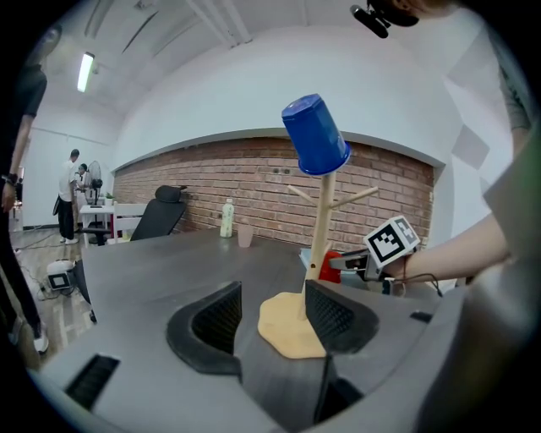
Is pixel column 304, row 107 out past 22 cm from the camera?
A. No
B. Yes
A. No
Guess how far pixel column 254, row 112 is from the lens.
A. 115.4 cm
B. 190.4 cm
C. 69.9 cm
C. 69.9 cm
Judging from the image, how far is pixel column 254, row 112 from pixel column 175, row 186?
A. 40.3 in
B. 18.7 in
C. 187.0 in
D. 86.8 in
A. 40.3 in
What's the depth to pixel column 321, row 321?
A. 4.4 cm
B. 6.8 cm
B. 6.8 cm
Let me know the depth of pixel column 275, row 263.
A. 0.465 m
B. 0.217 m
A. 0.465 m
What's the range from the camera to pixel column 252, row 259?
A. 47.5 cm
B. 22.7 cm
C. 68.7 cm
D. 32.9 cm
A. 47.5 cm
